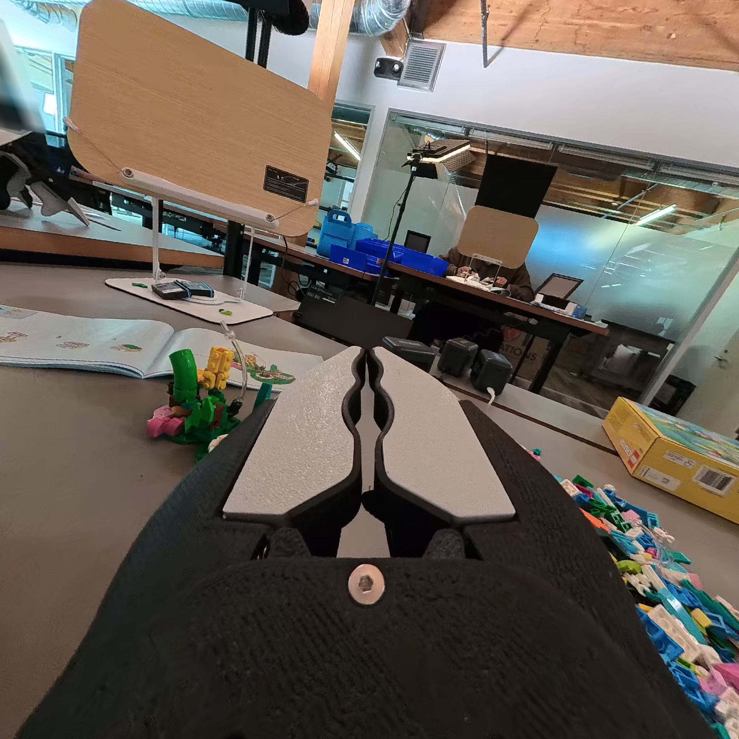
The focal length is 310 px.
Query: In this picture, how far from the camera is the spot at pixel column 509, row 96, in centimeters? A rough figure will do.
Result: 311 cm
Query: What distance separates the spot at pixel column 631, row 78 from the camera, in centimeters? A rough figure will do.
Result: 277 cm
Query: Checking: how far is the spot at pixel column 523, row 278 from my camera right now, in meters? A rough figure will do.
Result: 2.22 m
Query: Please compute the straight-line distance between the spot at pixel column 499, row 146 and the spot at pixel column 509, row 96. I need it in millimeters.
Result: 413 mm
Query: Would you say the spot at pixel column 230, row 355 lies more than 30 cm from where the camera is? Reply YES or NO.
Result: NO
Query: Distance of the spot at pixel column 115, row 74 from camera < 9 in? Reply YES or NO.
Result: NO
